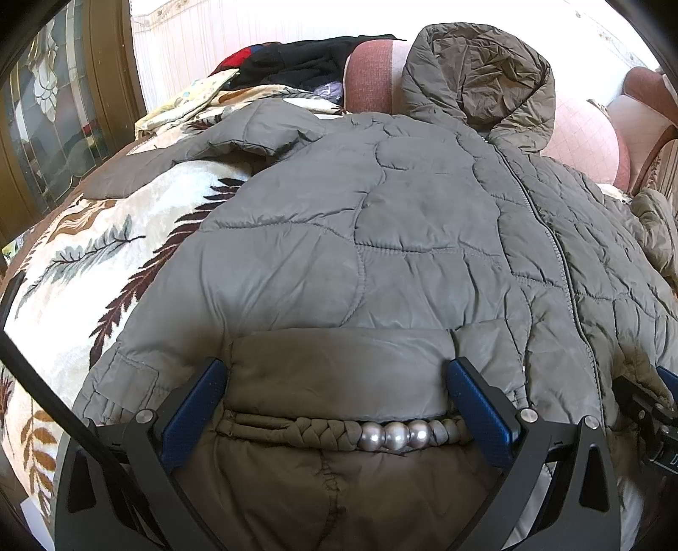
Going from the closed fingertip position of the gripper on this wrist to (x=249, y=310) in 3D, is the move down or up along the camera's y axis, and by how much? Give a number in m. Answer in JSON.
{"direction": "up", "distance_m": 0.023}

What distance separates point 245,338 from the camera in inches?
4.17

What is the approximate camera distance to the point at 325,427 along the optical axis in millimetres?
81

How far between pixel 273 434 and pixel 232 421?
0.73 inches

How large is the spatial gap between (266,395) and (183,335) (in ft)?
0.16

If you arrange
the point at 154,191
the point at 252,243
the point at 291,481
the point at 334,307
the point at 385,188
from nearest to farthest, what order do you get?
the point at 291,481, the point at 334,307, the point at 252,243, the point at 385,188, the point at 154,191

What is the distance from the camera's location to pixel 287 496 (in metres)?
0.06

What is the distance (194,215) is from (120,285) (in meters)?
0.09

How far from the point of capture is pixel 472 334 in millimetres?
104

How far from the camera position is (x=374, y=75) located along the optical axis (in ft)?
1.31

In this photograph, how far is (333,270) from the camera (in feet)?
0.42

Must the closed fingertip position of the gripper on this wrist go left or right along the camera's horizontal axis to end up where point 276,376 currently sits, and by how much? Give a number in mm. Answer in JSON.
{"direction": "left", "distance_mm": 23}

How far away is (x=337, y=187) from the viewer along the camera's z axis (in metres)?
0.17

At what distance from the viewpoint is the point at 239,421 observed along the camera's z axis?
0.08 meters

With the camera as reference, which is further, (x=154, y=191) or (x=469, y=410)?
(x=154, y=191)

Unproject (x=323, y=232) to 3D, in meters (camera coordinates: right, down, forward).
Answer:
(-0.008, -0.029, 0.144)

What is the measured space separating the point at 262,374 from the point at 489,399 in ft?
0.27

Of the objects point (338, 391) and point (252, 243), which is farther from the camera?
point (252, 243)

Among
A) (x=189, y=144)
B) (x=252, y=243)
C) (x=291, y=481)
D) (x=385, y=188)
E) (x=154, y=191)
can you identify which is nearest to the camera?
(x=291, y=481)

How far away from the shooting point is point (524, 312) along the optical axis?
11.0cm

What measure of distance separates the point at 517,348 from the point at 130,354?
18.0cm

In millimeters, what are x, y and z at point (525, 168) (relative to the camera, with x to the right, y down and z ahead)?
(237, -146, 242)

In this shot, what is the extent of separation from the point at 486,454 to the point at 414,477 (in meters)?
0.03

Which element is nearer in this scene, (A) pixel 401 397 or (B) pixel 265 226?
(A) pixel 401 397

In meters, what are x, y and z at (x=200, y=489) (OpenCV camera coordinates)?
(-0.047, 0.071, 0.059)

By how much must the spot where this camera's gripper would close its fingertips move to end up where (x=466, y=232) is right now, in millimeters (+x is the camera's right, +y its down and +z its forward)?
(81, -68, 16)

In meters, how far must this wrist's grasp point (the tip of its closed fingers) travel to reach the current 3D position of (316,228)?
0.07
